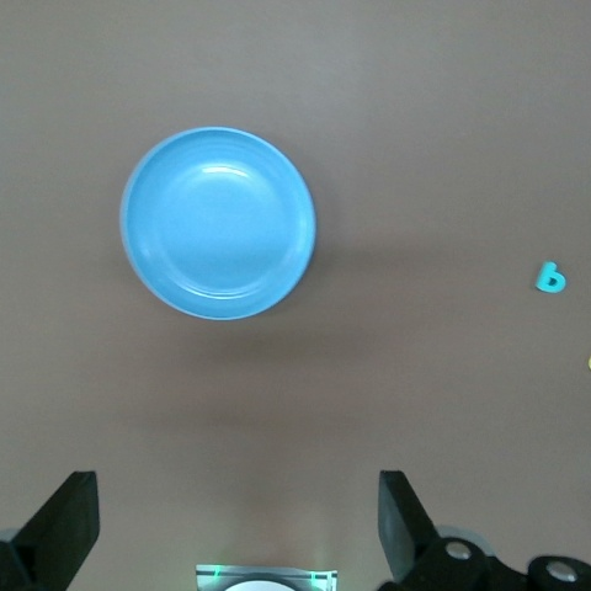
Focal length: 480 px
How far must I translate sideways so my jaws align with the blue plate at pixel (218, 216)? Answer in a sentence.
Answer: The lateral move that lines the hand up with the blue plate is 4.4 cm to the left.
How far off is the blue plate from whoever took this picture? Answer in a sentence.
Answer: The blue plate lies at roughly 50.1 cm from the camera.
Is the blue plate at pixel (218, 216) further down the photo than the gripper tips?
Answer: No.
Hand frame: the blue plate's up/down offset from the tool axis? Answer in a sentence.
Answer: In the end effector frame, the vertical misalignment between the approach axis and the blue plate is 12.1 cm up.
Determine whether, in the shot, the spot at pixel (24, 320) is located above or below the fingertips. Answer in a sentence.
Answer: In the shot, the spot at pixel (24, 320) is above the fingertips.
